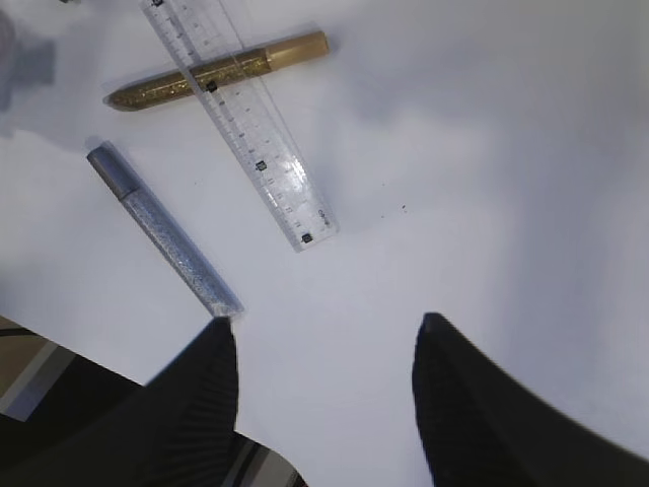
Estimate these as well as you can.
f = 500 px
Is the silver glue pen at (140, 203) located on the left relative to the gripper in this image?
yes
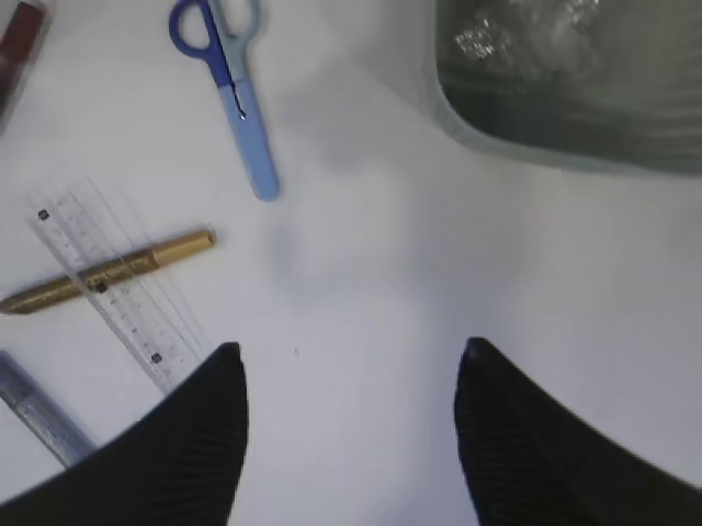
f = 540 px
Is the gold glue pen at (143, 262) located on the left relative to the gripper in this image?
yes
